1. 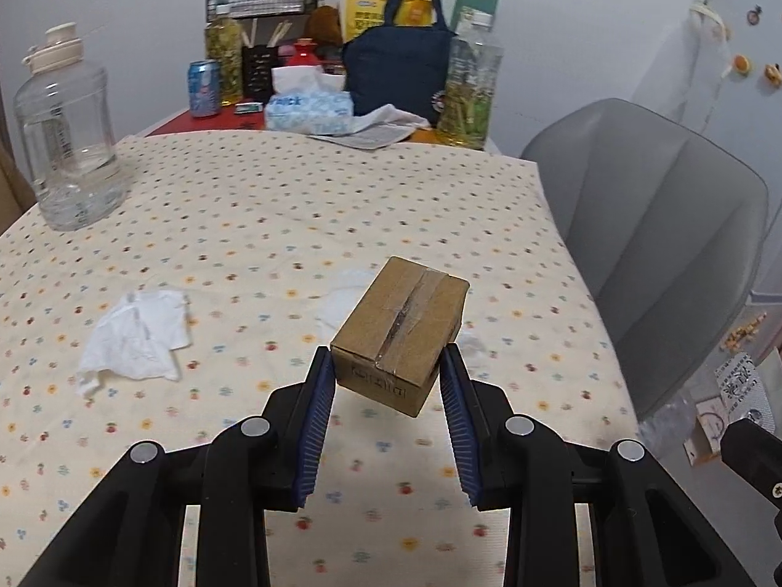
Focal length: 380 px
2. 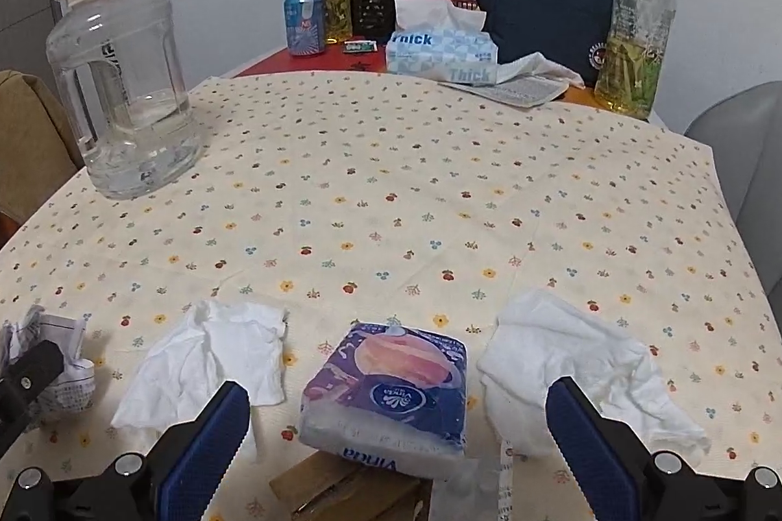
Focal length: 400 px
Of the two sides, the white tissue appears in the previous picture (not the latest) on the left.
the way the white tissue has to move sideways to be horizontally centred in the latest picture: right.
